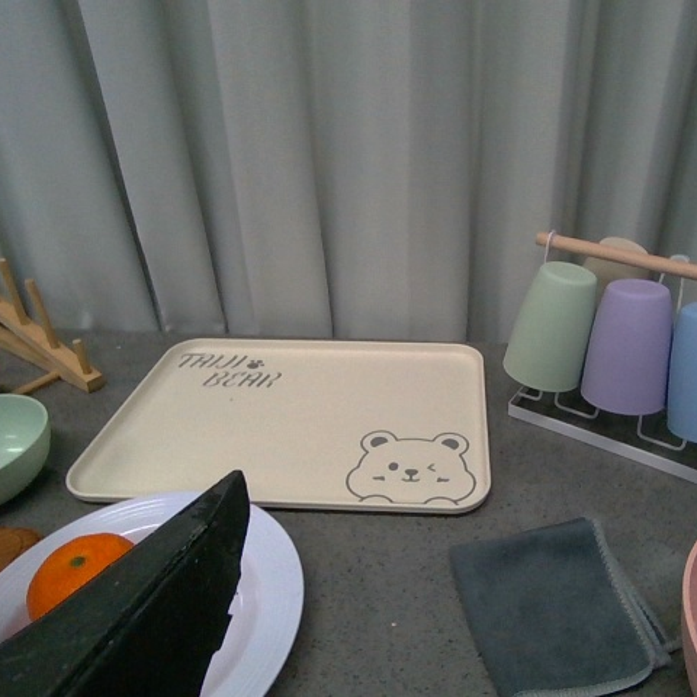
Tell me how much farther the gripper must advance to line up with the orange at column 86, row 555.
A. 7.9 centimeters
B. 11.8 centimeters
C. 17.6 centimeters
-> C
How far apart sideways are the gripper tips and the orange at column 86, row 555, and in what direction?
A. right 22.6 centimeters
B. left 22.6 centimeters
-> B
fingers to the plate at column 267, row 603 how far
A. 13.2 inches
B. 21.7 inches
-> A
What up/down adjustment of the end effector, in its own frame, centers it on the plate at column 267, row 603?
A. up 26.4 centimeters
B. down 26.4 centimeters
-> B
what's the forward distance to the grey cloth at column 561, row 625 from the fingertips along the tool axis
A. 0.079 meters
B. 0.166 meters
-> B
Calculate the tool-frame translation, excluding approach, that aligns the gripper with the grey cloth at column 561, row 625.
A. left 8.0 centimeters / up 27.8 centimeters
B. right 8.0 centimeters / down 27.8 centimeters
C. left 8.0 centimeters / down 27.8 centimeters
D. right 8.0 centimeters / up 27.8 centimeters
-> B
